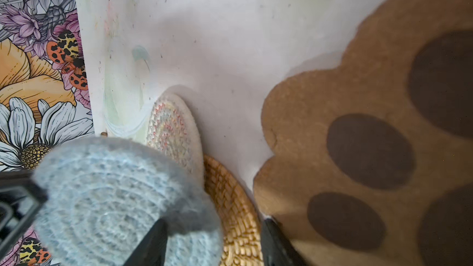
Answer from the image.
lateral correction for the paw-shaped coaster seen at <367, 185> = right
